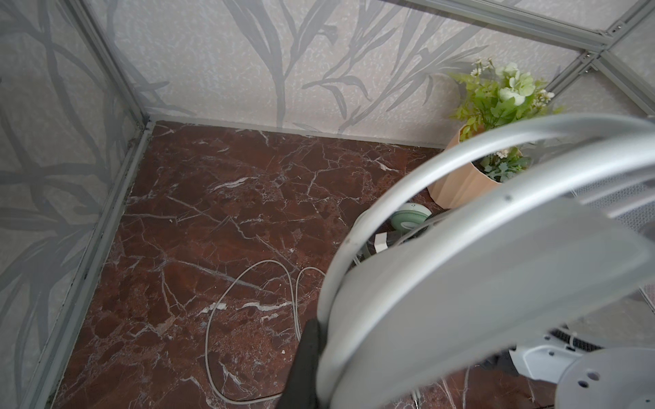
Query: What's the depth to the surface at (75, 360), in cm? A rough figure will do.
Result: 38 cm
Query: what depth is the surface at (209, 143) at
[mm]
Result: 644 mm
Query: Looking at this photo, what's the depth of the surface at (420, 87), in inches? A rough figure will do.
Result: 27 in
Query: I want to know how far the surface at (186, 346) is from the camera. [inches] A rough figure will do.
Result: 17 in
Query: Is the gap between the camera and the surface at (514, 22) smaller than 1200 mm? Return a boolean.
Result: True
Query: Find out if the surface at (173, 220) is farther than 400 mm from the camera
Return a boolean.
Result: True
